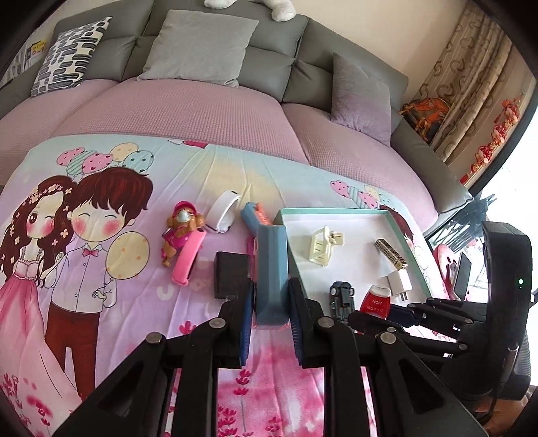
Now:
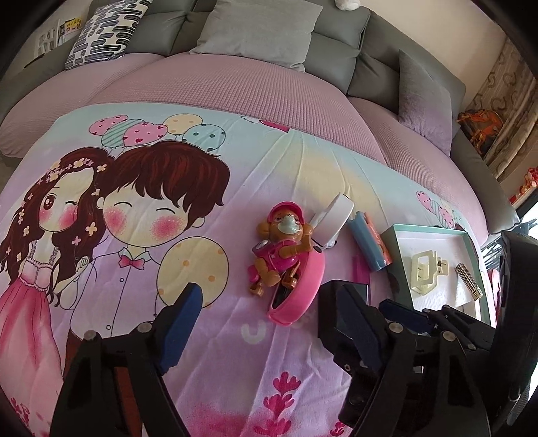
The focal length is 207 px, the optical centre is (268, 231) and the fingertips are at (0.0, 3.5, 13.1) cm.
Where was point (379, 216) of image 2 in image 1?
[278, 205]
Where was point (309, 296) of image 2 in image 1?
[187, 262]
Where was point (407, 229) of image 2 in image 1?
[303, 212]
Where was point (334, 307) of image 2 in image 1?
[218, 272]
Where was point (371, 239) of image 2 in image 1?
[256, 221]
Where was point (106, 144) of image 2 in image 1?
[70, 172]
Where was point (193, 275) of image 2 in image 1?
[127, 257]
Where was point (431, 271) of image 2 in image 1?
[325, 243]
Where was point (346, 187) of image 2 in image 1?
[247, 186]
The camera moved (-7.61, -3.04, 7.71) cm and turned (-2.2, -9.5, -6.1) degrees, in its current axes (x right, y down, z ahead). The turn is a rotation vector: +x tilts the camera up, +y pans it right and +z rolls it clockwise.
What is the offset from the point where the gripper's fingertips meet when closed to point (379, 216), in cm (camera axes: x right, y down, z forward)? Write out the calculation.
Match in image 1: (278, 205)
Lens distortion: too large to triangulate
Estimated depth ≈ 25.8 cm
Right of the camera ≈ 15.6 cm
Down from the camera ≈ -2.1 cm
Offset = (right, down, depth) - fingertips = (15.6, -2.1, 25.8) - (0.0, 3.5, 13.1) = (15.6, -5.6, 12.7) cm
Between the fingers? no
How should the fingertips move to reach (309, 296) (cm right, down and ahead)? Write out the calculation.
Match in image 1: (187, 262)
Lens distortion: too large to triangulate
Estimated depth ≈ 13.4 cm
Right of the camera ≈ 2.8 cm
Down from the camera ≈ 4.4 cm
Offset = (right, down, depth) - fingertips = (2.8, 4.4, 13.4) - (0.0, 3.5, 13.1) = (2.8, 0.9, 0.3) cm
Between the fingers? maybe
